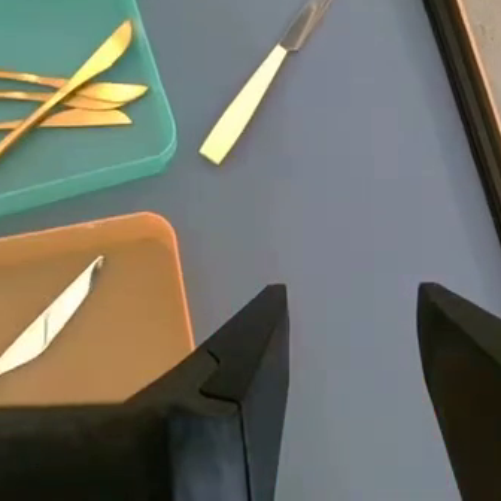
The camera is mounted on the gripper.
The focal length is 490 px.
**Question:** Which side edge of the image, right or left, would the gold utensil at pixel column 115, row 45 reach if pushed sideways along the longest route out? Answer in JSON.
**Answer:** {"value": "right"}

**Question:** If sunlight bounced off a mirror at the gold utensil at pixel column 115, row 45 and landed on the silver knife at pixel column 228, row 128, which way in the frame would the reflected light travel, right or left? Answer in JSON.
**Answer:** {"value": "right"}

